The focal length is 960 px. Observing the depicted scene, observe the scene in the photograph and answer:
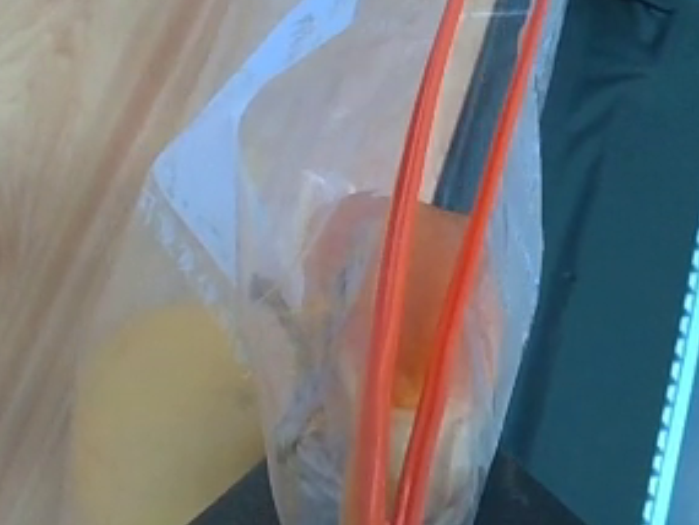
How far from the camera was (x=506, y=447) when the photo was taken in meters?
0.39

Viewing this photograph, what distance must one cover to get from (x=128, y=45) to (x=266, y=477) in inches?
12.32

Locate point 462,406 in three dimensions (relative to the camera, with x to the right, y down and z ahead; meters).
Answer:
(0.011, 0.014, 0.090)

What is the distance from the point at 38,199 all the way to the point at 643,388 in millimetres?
260

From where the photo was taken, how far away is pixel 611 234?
0.42m

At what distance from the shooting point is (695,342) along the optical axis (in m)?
0.42

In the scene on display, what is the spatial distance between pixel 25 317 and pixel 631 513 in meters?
0.25

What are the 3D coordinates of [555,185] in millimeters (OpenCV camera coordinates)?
(92, -34, 422)

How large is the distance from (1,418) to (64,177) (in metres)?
0.09

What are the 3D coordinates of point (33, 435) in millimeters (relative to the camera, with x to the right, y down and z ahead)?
(-111, 61, 341)

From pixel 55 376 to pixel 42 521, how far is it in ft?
0.17

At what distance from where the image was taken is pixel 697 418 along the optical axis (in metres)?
0.41

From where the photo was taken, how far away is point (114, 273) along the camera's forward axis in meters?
0.36

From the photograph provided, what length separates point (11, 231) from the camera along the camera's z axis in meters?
0.36

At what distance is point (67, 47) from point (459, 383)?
326 millimetres

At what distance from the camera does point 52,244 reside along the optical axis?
359 millimetres

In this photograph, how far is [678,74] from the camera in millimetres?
456

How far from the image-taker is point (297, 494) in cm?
9.5
